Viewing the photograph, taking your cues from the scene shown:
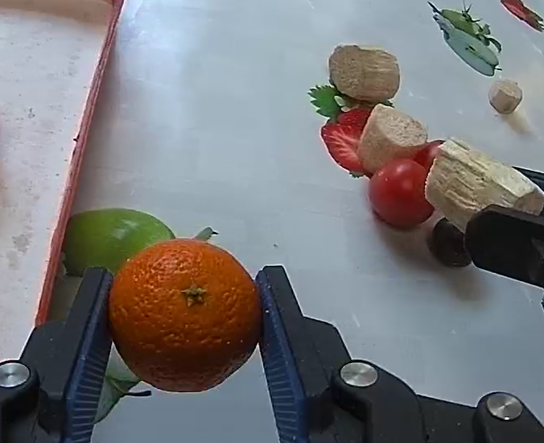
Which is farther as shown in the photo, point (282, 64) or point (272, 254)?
point (282, 64)

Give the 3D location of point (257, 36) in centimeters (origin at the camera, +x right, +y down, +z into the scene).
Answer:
(-0.7, -11.5, 29.6)

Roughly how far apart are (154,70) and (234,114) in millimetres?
50

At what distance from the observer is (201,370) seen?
0.105 m

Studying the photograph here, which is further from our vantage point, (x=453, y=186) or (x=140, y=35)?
(x=140, y=35)

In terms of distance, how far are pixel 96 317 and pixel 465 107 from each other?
30.5 cm

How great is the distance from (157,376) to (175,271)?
0.082 ft

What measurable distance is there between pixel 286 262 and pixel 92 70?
0.138 meters

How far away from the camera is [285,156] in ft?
0.812

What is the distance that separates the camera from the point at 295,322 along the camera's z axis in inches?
4.08

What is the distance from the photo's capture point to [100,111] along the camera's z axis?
0.225m

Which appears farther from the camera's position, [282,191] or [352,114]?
[352,114]

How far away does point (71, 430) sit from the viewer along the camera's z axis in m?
0.074

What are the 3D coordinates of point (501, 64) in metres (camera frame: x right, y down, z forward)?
(0.208, -0.129, 0.390)

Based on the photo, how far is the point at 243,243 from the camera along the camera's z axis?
21.4cm

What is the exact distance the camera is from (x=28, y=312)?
6.46 inches

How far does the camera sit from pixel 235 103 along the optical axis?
25.7cm

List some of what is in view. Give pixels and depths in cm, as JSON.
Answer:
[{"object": "red tray", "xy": [26, 123], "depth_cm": 20.6}, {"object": "block", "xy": [482, 180], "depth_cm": 14.4}]
